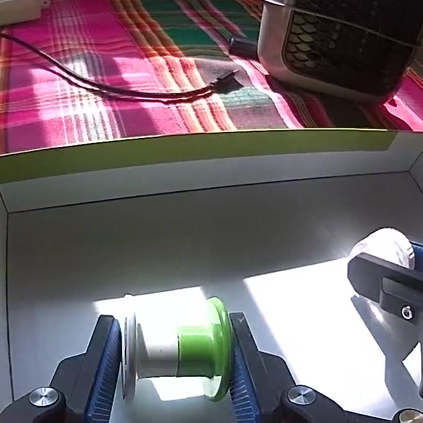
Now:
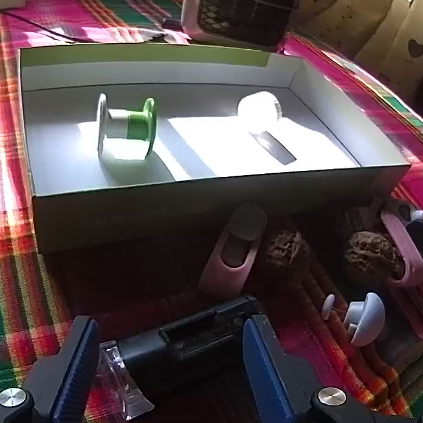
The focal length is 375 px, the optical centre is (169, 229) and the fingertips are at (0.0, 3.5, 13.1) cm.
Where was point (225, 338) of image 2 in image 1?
out of view
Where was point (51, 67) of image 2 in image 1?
[56, 180]
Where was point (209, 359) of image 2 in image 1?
out of view
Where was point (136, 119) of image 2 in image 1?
[193, 349]
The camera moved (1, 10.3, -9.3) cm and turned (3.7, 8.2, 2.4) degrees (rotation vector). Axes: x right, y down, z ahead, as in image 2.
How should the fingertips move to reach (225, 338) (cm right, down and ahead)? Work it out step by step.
Match in image 1: out of view, so can't triangulate
Estimated depth ~ 13.3 cm
Right of the camera ~ 2.1 cm
Down from the camera ~ 4.0 cm
Offset = (right, down, depth) - fingertips = (2.1, 4.0, 13.3) - (0.0, 3.5, 13.1) = (2.1, 0.5, 0.2) cm
Between the fingers? maybe
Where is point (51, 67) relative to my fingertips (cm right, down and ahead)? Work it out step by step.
Match in image 1: (56, 180)
Lens distortion: too large to triangulate
Estimated depth ~ 23.3 cm
Right of the camera ~ -8.2 cm
Down from the camera ~ -11.2 cm
Offset = (right, down, depth) - fingertips = (-8.2, -11.2, 23.3) - (0.0, 3.5, 13.1) = (-8.2, -14.7, 10.2) cm
Between the fingers? no
